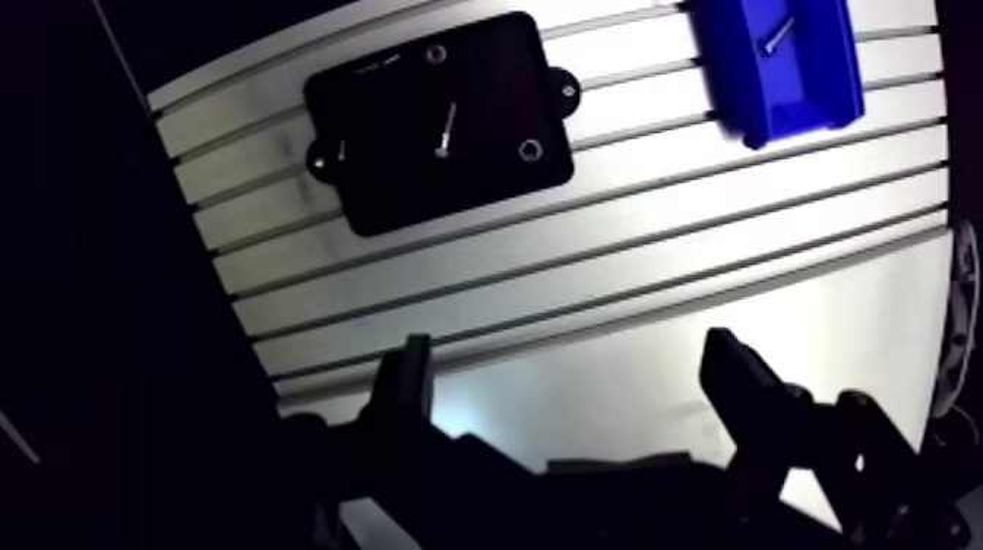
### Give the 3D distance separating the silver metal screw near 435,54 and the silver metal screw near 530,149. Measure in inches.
Approx. 4.4 inches.

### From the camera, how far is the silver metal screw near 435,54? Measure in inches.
Approx. 17.2 inches.

